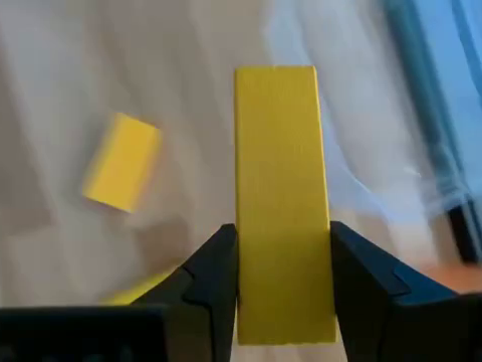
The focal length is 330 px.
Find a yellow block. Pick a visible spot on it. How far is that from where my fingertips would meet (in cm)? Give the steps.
Where the fingertips would meet: pixel (280, 237), depth ≈ 10.9 cm
Yellow block: pixel (286, 302), depth ≈ 9.1 cm
Forward = object depth − fingertip depth = 9.1 − 10.9 = -1.8 cm
Right of the fingertips ≈ 0.0 cm
Down from the fingertips ≈ 1.5 cm
Total distance = √(forward² + right² + down²) = √((-1.8)² + 0.0² + 1.5²) = 2.3 cm
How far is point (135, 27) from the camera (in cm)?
24.1
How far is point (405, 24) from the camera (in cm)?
31.0
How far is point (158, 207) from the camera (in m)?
0.236
